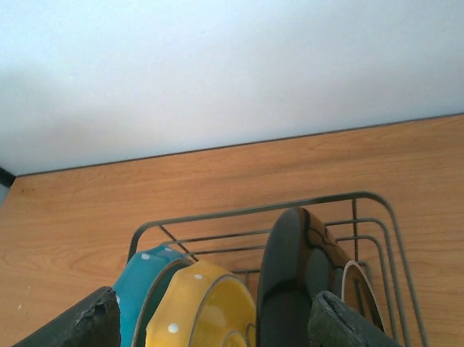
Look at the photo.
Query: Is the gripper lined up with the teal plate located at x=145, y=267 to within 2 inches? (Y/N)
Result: N
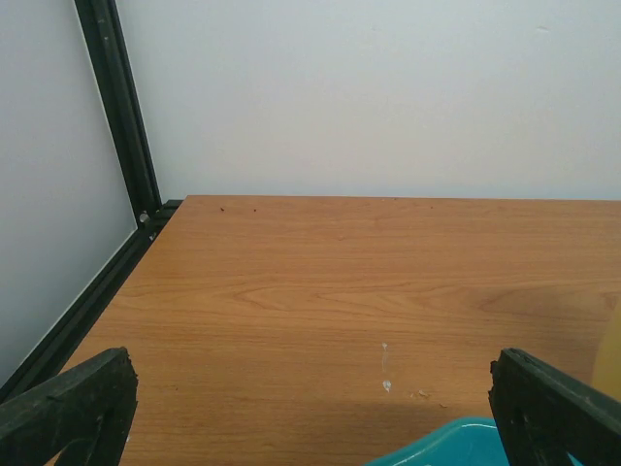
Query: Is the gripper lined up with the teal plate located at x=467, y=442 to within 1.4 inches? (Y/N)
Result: N
